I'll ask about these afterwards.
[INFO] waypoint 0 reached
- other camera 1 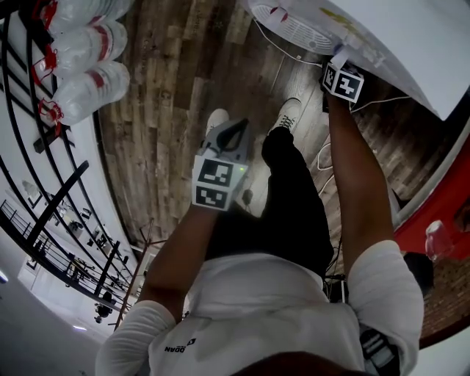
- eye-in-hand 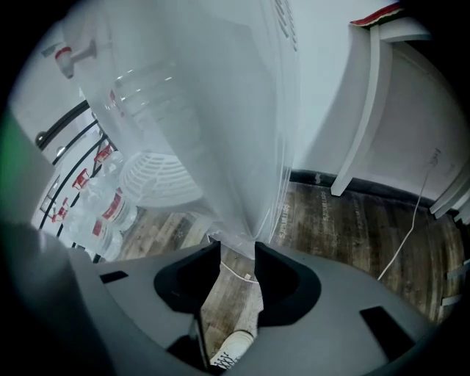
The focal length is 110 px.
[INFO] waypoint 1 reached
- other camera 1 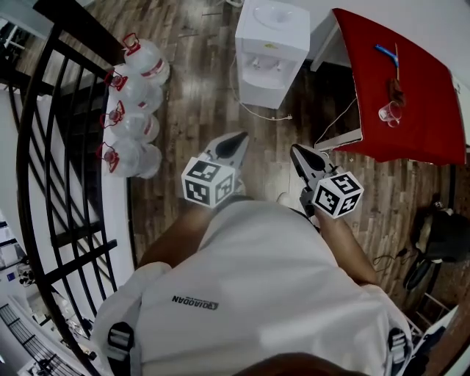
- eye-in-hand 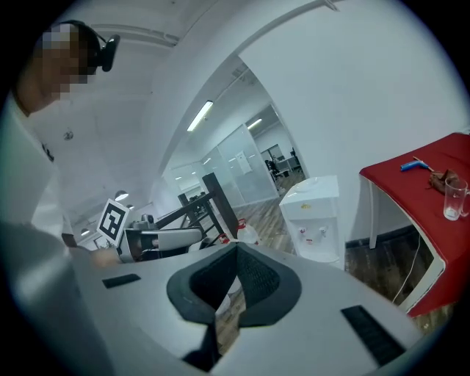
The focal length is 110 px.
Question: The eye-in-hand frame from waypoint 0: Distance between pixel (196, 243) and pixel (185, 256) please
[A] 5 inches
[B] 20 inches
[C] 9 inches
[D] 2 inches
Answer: B

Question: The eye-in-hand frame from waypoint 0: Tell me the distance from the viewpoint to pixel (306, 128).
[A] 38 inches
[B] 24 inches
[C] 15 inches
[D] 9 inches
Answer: C

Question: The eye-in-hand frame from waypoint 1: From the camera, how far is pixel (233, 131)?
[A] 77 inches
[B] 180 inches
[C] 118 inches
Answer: C

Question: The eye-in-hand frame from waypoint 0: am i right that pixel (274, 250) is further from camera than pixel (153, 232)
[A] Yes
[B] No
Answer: B

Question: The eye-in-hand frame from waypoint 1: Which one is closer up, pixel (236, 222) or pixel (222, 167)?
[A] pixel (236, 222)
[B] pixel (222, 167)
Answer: A

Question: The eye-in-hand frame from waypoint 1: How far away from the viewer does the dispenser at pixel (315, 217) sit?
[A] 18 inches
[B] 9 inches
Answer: A

